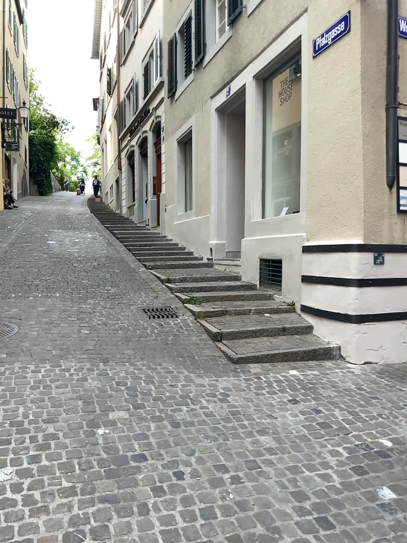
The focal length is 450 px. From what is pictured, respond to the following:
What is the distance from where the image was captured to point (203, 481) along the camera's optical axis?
7.68 ft

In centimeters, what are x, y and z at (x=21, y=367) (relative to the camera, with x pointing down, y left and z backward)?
(79, 141, -350)

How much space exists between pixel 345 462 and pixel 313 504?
48cm

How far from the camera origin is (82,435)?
265cm

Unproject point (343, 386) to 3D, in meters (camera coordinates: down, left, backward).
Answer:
(1.02, -1.19, -3.81)

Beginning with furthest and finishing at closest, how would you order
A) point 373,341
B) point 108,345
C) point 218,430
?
1. point 373,341
2. point 108,345
3. point 218,430

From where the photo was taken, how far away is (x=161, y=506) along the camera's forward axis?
2.12 metres

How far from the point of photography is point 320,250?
4.80 meters

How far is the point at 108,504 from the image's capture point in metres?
2.10

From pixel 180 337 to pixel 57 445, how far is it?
7.65ft

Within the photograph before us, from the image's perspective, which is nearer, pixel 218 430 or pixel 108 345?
pixel 218 430

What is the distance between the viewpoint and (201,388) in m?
3.54

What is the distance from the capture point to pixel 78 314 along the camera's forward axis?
498cm

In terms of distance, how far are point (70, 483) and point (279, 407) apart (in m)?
1.65

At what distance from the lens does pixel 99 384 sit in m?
3.36

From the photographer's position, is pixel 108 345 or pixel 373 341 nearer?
pixel 108 345

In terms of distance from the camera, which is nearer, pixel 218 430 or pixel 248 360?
pixel 218 430

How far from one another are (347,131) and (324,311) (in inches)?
75.8

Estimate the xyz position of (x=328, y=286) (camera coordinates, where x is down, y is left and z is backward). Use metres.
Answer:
(0.22, -1.32, -4.71)

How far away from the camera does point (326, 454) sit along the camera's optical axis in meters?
2.70

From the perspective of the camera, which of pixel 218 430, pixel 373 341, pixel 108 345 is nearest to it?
pixel 218 430

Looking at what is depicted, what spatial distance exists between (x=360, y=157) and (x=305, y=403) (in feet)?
8.56

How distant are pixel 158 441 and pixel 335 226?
3119mm
